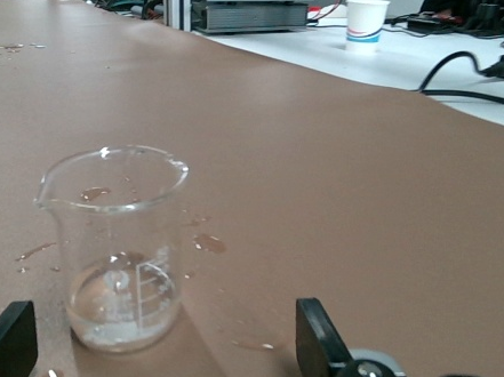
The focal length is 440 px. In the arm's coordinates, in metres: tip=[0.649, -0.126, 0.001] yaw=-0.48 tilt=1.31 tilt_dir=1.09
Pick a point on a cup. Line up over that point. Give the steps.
Cup: at (114, 247)
Where the gripper would land: (167, 304)
Error right in the image ≈ -0.017 m
Error up in the image ≈ -0.001 m
Image right, in the arm's axes = (cos(yaw), sin(yaw)) = (cos(-0.48), sin(-0.48)) = (0.887, -0.462)
Image up, in the arm's axes = (-sin(yaw), cos(yaw)) = (0.462, 0.887)
Move = error right * image right + error up * image up = -0.017 * (0.887, -0.462) + (-0.001) * (0.462, 0.887) = (-0.016, 0.007) m
Goal = tip + move = (0.649, -0.126) + (-0.016, 0.007) = (0.633, -0.119) m
Distance to move = sqrt((-0.016)^2 + 0.007^2) = 0.017 m
Lined up already (within 0.02 m)? 0.017 < 0.02, so yes
